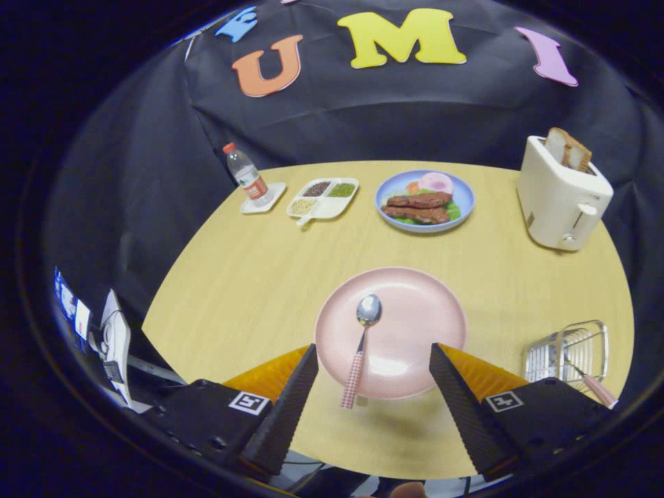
Give me the direct distance from the white divided dish at <324, 198> to the spoon at <361, 346>. Approximately 14.2 inches
How much more distant than the spoon at <361, 346> is the table at <242, 277>? Approximately 6.8 inches
Need depth of the white toaster at <561, 197> from the camera. Approximately 7.0 inches
between the spot at <538, 279> and the spot at <209, 157> which is further from camera The spot at <209, 157>
need distance the table at <242, 277> to the white toaster at <561, 197> Approximately 23.1 inches
Please report the distance between the lens and the pink plate at <415, 304>. Approximately 11.1 inches
Of the white divided dish at <324, 198> and the spot at <391, 158>, which is a longer way from the camera? The spot at <391, 158>
What is the distance between the camera and the spot at <487, 278>? Approximately 10.9 inches
